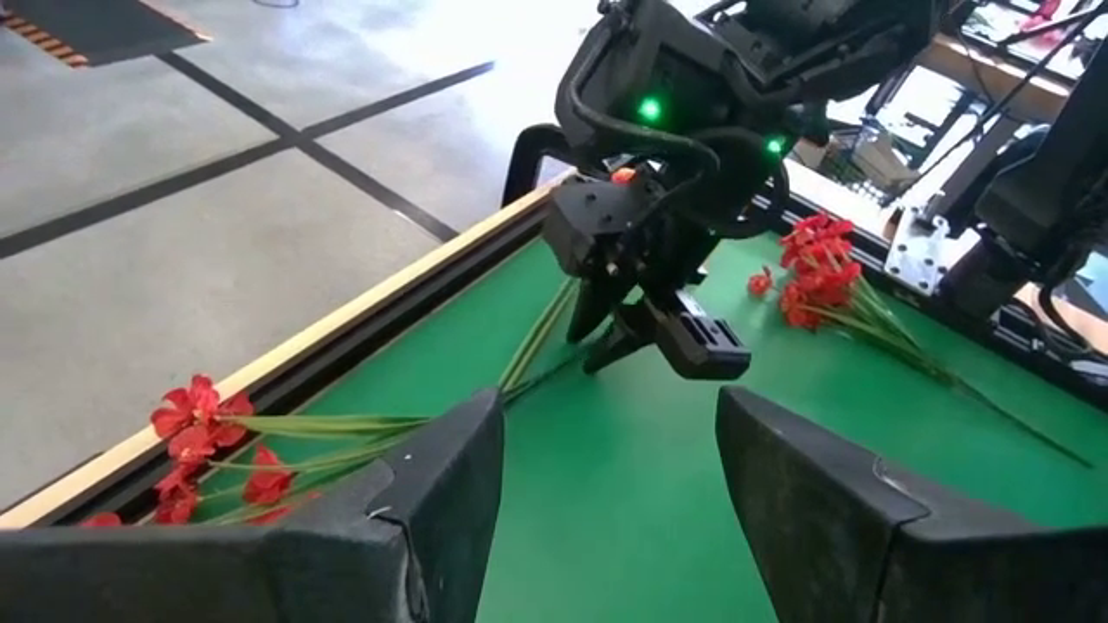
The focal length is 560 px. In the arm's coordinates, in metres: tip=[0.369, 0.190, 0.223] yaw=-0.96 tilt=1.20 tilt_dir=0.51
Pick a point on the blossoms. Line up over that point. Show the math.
Blossoms: pixel (206, 431)
Where the gripper would land: below the image
Offset right in the image ≈ -0.154 m
Offset up in the image ≈ 0.106 m
Image right, in the arm's axes = (cos(yaw), sin(yaw)) = (cos(-0.96), sin(-0.96)) = (0.574, -0.819)
Image up, in the arm's axes = (-sin(yaw), cos(yaw)) = (0.819, 0.574)
Move = offset right × image right + offset up × image up = -0.154 × (0.574, -0.819) + 0.106 × (0.819, 0.574) = (-0.002, 0.187) m
Goal = tip + move = (0.369, 0.190) + (-0.002, 0.187) = (0.367, 0.377) m
Length of the move = √((-0.002)² + 0.187²) = 0.187 m
Already lined up (within 0.02 m)? 0.187 ≥ 0.02, so no
